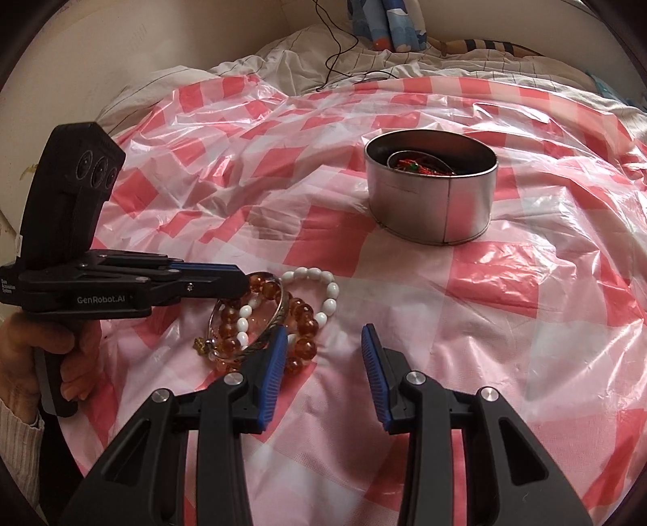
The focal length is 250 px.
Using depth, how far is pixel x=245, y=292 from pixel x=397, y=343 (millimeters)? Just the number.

97

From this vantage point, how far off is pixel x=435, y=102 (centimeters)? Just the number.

28

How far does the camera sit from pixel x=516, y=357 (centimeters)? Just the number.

9

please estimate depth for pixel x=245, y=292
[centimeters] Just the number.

15

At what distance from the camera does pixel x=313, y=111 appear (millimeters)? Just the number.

377

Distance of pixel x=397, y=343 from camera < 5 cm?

No

